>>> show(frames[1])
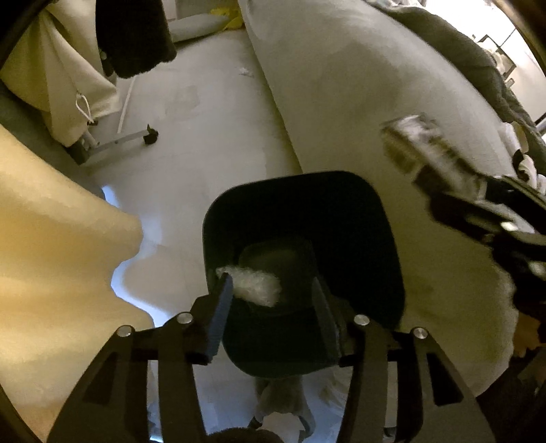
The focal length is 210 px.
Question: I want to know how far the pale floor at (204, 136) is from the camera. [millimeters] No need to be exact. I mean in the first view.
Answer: About 555mm.

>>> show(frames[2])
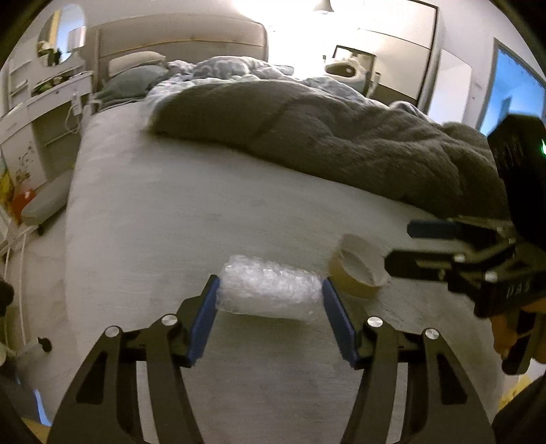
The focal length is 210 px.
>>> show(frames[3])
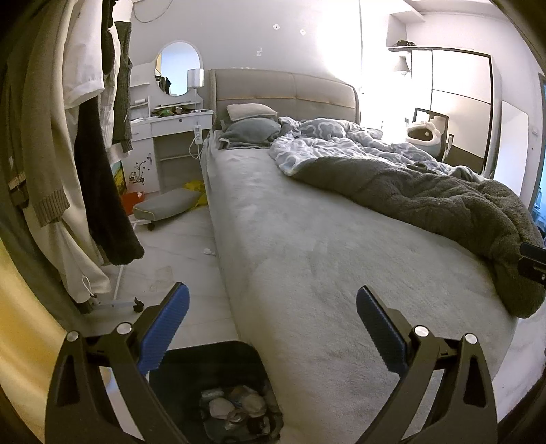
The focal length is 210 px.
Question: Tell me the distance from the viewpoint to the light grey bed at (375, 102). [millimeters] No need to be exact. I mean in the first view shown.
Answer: 206mm.

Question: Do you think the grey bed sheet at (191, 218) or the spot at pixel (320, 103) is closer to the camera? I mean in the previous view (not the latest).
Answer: the grey bed sheet at (191, 218)

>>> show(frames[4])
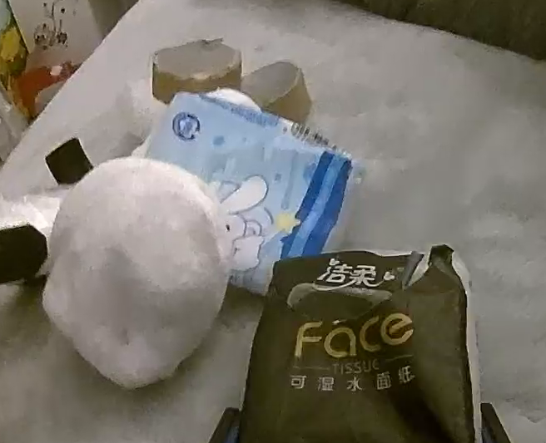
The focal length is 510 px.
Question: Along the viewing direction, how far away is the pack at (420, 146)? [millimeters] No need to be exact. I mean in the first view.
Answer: It's 85mm away.

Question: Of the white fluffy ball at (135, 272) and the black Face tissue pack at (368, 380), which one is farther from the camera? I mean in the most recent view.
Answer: The white fluffy ball, by depth.

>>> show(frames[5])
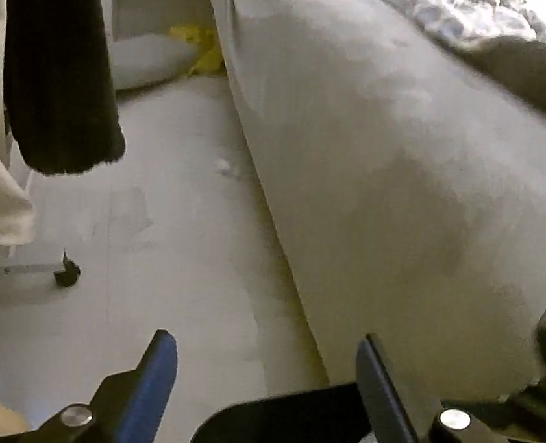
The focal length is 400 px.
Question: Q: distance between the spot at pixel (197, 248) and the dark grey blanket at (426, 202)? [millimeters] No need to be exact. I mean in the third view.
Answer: ~995mm

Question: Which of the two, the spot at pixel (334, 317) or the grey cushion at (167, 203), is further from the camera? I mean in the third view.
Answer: The grey cushion at (167, 203) is the more distant one.

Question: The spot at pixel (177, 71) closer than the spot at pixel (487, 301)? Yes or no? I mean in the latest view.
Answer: No.

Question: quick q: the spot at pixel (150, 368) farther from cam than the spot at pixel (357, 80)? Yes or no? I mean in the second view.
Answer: No.

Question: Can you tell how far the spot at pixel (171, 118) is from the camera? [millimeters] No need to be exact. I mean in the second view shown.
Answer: Roughly 275mm from the viewpoint.

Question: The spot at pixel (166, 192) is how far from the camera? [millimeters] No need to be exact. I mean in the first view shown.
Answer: 496mm or so.

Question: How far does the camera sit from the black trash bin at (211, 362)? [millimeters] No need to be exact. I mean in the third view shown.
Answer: Its depth is about 340mm.

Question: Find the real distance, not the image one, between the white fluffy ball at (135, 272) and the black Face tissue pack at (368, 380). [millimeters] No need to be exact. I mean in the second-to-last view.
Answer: Just about 66mm.

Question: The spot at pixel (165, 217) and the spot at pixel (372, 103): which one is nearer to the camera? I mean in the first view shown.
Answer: The nearer one is the spot at pixel (372, 103).

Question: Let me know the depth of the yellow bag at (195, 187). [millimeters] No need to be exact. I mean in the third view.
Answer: I'd say 1559mm.

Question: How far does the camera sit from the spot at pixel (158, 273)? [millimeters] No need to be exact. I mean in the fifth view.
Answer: I'd estimate 694mm.

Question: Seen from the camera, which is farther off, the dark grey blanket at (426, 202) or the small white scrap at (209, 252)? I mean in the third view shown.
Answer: I think the small white scrap.

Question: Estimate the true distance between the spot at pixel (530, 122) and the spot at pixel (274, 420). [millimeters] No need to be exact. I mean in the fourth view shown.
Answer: About 183mm apart.

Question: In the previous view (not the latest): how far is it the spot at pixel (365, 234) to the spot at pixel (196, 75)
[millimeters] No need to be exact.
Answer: Best guess: 117mm.

